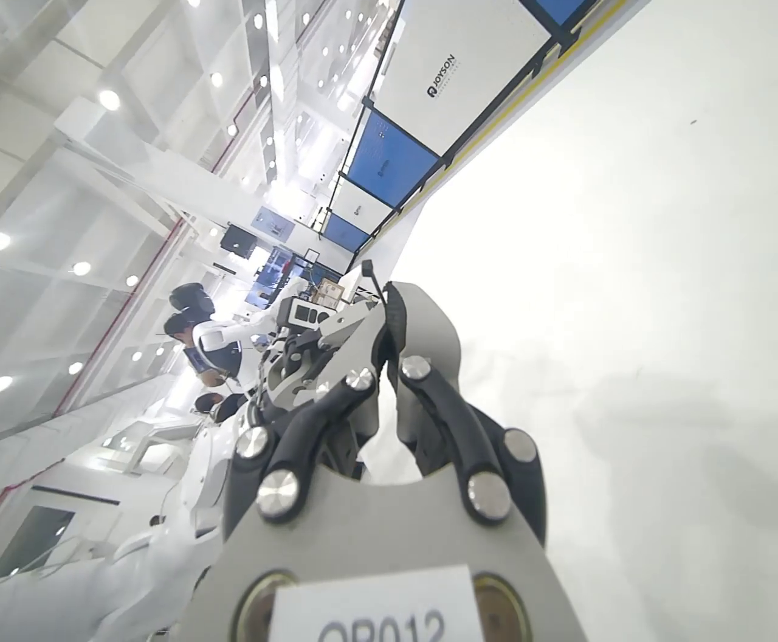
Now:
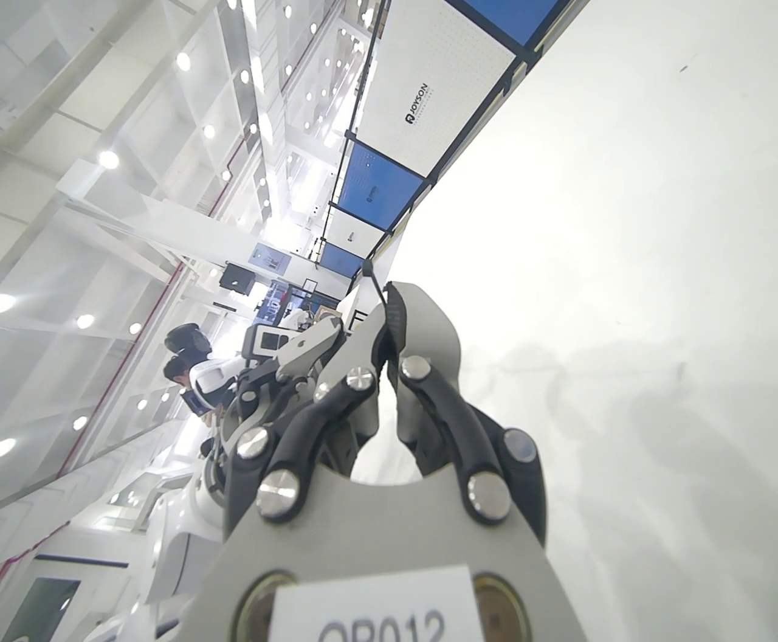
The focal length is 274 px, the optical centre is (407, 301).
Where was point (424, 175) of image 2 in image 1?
[439, 154]
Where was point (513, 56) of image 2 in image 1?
[548, 35]
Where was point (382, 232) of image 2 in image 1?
[389, 209]
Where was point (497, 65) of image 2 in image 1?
[530, 45]
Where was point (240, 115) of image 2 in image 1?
[251, 65]
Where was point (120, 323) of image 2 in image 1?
[116, 274]
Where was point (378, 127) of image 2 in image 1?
[398, 96]
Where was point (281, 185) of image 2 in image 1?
[289, 146]
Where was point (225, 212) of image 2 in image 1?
[228, 170]
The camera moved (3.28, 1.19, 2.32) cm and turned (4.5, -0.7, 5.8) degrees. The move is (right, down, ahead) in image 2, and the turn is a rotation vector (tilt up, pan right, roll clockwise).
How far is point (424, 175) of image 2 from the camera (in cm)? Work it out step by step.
In image 1: (439, 154)
Lens distortion: small
Corrected for the turn = (439, 154) rotated by (-4.5, 0.7, -5.8) degrees = (428, 178)
Parallax in x = 428 - 424 = 4 px, too small to triangulate
Depth by eye: about 236.3 cm
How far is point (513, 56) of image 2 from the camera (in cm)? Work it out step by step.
In image 1: (548, 35)
Lens distortion: small
Corrected for the turn = (548, 35) rotated by (-4.5, 0.7, -5.8) degrees = (517, 61)
Parallax in y = 61 - 56 = 5 px, too small to triangulate
Depth by eye: about 157.8 cm
